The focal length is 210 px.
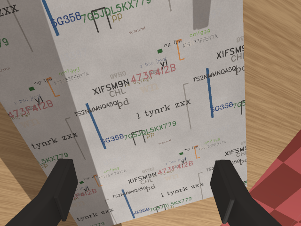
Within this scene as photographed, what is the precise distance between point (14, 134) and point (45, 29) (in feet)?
0.327

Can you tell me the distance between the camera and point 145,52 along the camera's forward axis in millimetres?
127

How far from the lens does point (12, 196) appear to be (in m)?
0.196

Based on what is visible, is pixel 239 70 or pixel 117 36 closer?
pixel 117 36

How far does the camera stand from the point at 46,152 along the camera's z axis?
0.146 m

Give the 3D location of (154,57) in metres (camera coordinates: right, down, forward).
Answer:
(0.002, -0.034, 0.130)

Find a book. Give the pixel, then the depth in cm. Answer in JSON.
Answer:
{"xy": [117, 93], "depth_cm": 13.6}

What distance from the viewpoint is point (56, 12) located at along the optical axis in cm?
11.0

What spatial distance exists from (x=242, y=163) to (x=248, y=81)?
6.8 centimetres

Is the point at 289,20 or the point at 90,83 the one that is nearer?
the point at 90,83

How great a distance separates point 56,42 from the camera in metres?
0.116

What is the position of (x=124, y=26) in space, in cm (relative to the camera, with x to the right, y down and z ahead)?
(-1.4, -4.8, 11.9)

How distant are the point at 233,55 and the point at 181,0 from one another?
0.156 feet

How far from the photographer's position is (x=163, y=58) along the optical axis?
13.1 centimetres

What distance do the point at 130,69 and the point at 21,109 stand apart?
7.2 centimetres

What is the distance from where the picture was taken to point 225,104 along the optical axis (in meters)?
0.153

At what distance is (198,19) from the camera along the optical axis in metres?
0.124

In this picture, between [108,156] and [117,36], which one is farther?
[108,156]
